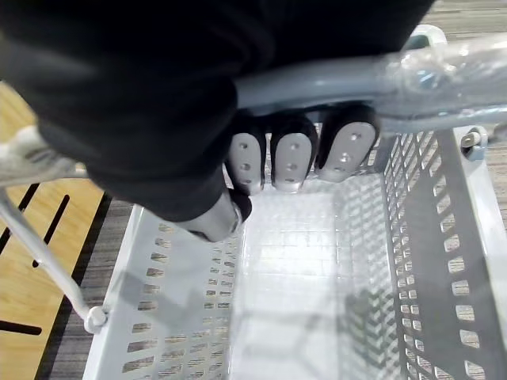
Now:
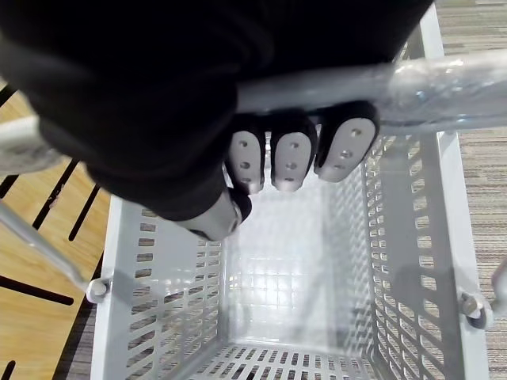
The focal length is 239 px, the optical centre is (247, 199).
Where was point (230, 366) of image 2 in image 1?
out of view
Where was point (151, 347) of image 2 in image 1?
out of view
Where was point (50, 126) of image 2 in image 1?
on the gripper
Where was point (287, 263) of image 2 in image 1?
[264, 275]
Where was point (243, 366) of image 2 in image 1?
out of view
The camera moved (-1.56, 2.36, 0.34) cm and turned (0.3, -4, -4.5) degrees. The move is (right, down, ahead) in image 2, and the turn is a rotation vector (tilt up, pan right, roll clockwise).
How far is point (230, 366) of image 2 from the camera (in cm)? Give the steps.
In image 1: out of view, so can't triangulate
Estimated depth: about 26.8 cm
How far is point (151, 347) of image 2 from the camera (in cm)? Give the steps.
In image 1: out of view, so can't triangulate
Estimated depth: about 21.8 cm
